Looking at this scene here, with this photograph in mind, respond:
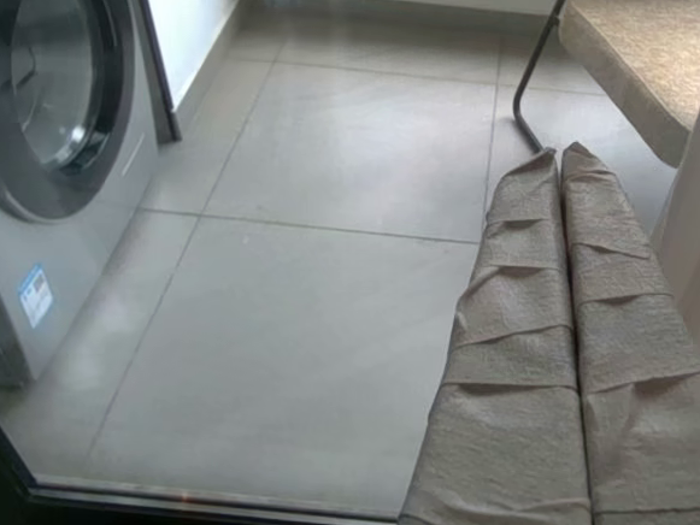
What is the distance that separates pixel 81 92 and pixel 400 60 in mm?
888

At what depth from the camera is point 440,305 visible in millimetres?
1497

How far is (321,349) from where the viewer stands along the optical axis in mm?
1448

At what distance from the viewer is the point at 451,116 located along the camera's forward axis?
1870 mm

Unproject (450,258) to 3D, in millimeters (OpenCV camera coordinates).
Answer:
(208, -7, 1578)

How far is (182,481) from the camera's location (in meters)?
1.300

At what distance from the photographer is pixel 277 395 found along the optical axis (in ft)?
4.565

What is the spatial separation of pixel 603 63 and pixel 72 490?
1141mm

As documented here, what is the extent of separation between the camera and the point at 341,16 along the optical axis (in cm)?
215.8

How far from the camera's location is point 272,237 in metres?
1.639

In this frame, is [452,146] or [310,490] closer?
[310,490]

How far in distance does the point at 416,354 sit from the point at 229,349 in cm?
33.1

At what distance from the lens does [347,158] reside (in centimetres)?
178.5

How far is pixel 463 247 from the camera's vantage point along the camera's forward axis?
1594mm

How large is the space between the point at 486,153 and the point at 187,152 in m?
0.670

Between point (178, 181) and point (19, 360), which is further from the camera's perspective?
point (178, 181)

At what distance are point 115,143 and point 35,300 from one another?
31.1cm

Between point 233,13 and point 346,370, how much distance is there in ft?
3.648

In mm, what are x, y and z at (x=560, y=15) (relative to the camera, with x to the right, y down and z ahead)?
(471, -553, 1667)

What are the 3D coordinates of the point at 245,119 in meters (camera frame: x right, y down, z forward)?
(-0.234, -0.334, 1.887)

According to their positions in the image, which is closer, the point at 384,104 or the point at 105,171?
the point at 105,171
